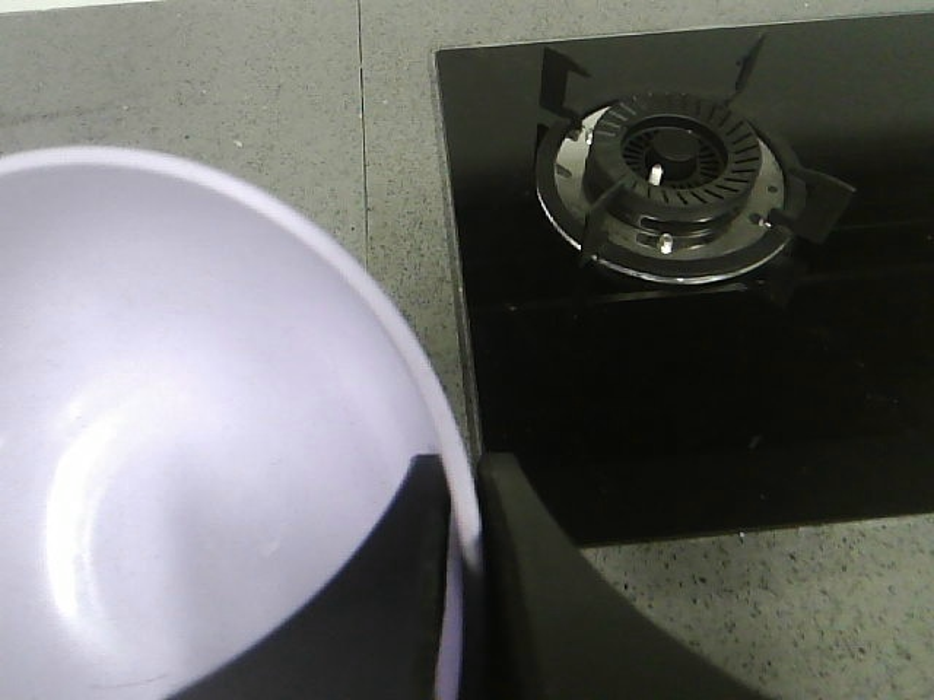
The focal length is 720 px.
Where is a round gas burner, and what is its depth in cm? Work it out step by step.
Position in the image: (686, 171)
Endpoints: (537, 189), (784, 189)
Size in the image = 784 - 537 = 247 px
True size ≈ 16.0 cm
Distance = focal length × true size / size in the image = 720 × 16.0 / 247 = 46.6 cm
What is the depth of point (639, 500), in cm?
36.5
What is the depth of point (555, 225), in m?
0.47
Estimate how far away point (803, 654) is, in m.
0.33
